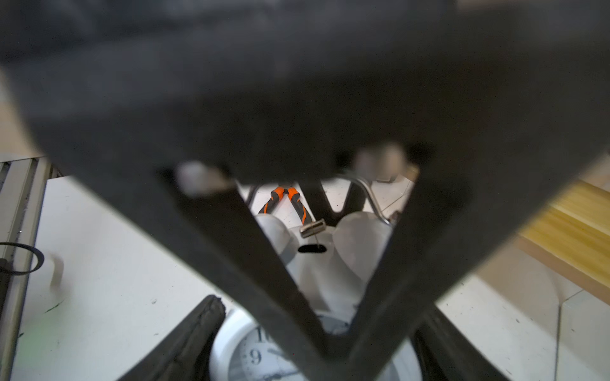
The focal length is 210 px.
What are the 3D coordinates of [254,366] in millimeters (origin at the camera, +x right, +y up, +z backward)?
(-20, -61, -78)

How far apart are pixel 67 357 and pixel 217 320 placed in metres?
0.247

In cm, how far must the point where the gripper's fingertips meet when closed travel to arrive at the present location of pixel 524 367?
32.7

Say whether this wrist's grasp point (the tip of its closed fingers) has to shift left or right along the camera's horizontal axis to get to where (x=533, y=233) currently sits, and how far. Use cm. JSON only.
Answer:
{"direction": "right", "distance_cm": 18.1}

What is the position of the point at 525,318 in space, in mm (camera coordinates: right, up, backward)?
(296, -171, -294)

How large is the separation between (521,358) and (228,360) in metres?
0.363

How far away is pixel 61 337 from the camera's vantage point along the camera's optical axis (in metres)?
0.205

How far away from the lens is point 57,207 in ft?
1.014

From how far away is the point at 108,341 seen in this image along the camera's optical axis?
0.679 ft

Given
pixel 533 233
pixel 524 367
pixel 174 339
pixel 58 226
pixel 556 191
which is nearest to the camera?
pixel 556 191

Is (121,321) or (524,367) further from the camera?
(524,367)

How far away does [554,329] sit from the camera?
0.289 metres

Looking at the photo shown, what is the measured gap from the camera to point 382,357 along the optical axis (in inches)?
2.39

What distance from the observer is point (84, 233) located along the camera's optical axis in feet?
0.937

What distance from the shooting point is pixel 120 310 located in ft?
0.745

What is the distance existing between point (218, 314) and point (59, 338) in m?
0.262

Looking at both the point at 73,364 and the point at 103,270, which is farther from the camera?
the point at 103,270

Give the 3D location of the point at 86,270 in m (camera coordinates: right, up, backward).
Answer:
(-0.265, -0.093, -0.252)

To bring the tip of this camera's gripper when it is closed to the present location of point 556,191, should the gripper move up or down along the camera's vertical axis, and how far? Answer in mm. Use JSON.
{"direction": "up", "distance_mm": 50}

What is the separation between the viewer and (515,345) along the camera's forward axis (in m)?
0.265

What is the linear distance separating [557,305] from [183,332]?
1.626 feet

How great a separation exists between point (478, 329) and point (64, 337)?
0.458 metres

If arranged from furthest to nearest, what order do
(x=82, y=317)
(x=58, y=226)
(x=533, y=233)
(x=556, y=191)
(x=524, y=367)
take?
(x=58, y=226), (x=524, y=367), (x=82, y=317), (x=533, y=233), (x=556, y=191)

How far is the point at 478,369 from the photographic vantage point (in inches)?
1.94

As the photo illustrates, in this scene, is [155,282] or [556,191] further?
[155,282]

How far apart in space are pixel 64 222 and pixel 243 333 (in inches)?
15.20

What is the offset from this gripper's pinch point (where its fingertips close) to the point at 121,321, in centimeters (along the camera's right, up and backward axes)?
(-19.6, -8.0, -12.5)
